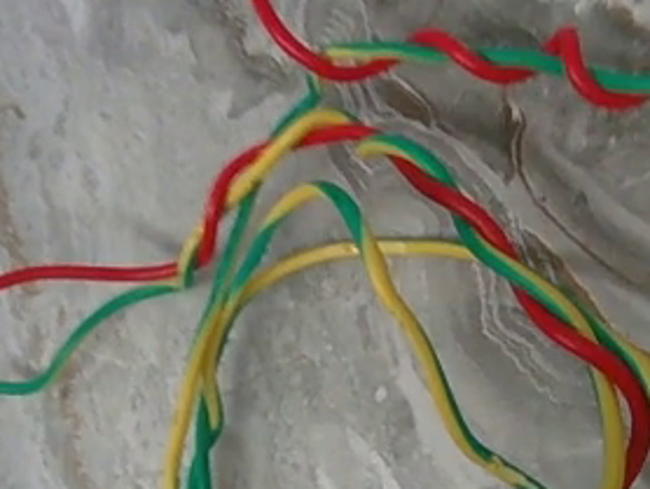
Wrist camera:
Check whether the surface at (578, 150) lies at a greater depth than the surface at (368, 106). No.
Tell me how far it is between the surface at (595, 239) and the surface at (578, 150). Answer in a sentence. The segment joining the surface at (595, 239) and the surface at (578, 150) has a length of 1.6 centimeters.
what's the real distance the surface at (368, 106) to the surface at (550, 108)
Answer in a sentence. Taking depth into account, the surface at (368, 106) and the surface at (550, 108) are 3.8 centimeters apart.
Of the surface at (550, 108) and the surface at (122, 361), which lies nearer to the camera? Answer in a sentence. Weighing the surface at (550, 108) against the surface at (122, 361) for camera distance, the nearer is the surface at (550, 108).
